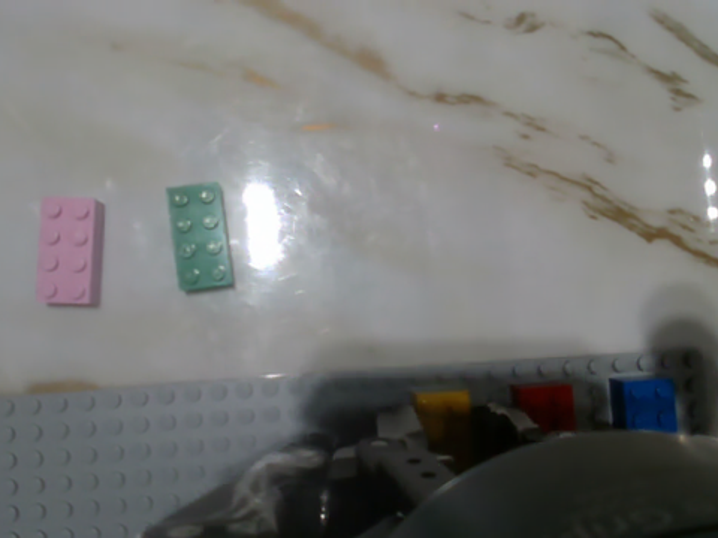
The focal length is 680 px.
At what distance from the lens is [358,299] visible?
217mm

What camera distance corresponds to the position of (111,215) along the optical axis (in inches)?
8.31

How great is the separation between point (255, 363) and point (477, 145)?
0.101 m

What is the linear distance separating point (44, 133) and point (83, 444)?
0.321ft

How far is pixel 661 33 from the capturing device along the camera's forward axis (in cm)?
23.2

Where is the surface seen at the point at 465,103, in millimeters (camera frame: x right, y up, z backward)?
(35, 54, -224)

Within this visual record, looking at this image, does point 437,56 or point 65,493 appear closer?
point 65,493

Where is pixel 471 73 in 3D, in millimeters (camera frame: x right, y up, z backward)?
(37, 64, -225)

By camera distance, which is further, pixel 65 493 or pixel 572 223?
pixel 572 223

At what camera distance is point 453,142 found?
0.731ft

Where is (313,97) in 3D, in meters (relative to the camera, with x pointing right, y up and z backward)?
(-0.015, 0.055, -0.219)

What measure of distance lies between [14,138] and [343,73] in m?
0.106

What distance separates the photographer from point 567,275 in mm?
223

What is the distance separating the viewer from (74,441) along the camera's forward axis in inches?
8.01

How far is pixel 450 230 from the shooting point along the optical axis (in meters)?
0.221

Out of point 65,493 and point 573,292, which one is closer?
point 65,493

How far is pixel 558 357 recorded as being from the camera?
0.721 feet

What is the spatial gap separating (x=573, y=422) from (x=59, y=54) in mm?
199

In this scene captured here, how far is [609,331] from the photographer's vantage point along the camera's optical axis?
0.223 m

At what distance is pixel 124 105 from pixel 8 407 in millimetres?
100

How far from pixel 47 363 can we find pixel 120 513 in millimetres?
51
